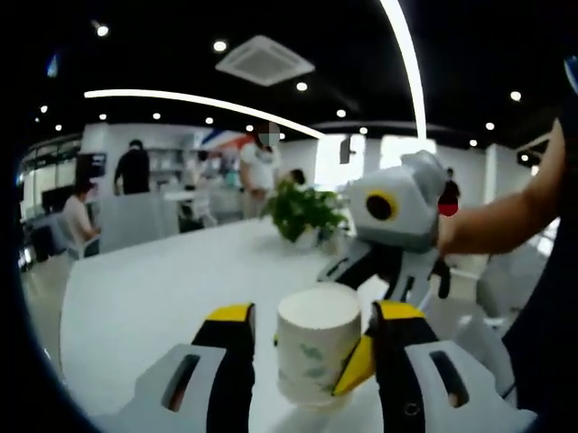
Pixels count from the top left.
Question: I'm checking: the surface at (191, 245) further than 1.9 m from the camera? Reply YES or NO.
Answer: NO

